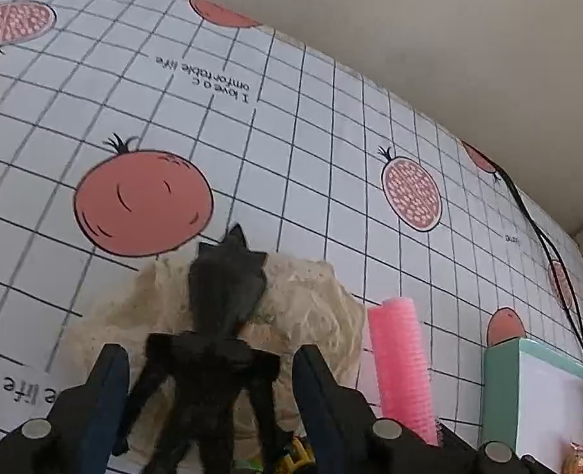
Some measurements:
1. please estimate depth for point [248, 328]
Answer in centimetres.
Around 13.6 cm
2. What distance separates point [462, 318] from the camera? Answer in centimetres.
Around 25.8 cm
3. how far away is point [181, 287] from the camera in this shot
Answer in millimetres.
Around 137 mm
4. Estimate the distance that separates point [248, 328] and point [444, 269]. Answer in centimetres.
Around 18.4 cm
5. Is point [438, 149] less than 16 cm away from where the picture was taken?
No
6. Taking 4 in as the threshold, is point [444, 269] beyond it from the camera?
Yes
